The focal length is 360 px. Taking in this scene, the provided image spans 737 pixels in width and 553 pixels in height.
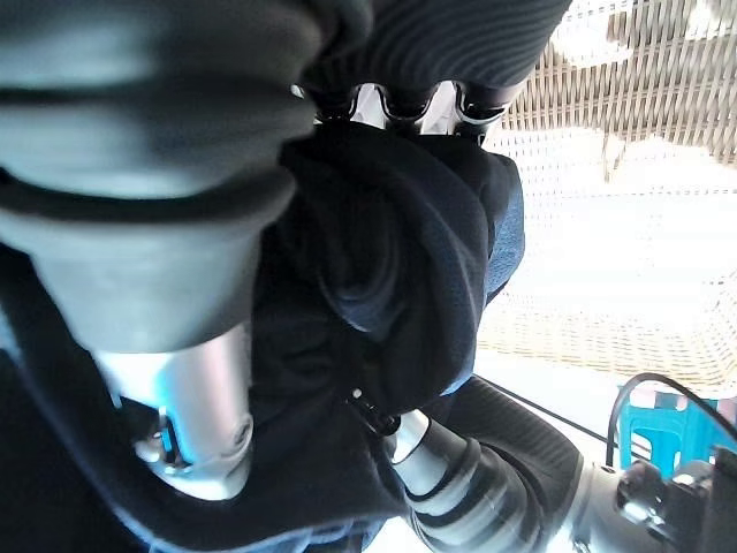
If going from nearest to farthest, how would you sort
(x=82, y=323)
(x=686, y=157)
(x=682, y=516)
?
(x=82, y=323), (x=682, y=516), (x=686, y=157)

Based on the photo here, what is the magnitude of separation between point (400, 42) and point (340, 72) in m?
0.017

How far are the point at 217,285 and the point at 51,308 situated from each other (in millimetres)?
42

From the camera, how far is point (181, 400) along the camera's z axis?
0.077 meters

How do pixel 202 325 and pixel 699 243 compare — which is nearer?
pixel 202 325

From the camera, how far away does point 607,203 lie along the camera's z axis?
316 mm

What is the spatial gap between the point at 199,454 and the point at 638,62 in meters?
0.346

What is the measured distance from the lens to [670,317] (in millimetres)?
353

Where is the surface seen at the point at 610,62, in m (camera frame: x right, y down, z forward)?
(0.184, -0.164, 0.257)

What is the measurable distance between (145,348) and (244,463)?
0.044 meters

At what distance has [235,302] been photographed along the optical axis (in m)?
0.068

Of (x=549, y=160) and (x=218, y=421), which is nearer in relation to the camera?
(x=218, y=421)

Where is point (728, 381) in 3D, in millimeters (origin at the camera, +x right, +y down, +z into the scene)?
(332, 77, 316)

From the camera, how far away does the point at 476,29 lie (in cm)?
7.2

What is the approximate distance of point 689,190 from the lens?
28.2 centimetres

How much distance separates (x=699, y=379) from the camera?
32.6cm

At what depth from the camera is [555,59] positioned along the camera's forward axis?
10.73 inches

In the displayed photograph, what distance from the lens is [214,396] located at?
0.079 meters

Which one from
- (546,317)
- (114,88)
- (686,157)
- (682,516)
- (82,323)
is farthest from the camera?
(546,317)

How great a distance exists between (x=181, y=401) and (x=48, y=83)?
0.059m

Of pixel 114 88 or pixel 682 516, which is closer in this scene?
pixel 114 88

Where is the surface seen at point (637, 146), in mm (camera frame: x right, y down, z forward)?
(221, -114, 281)
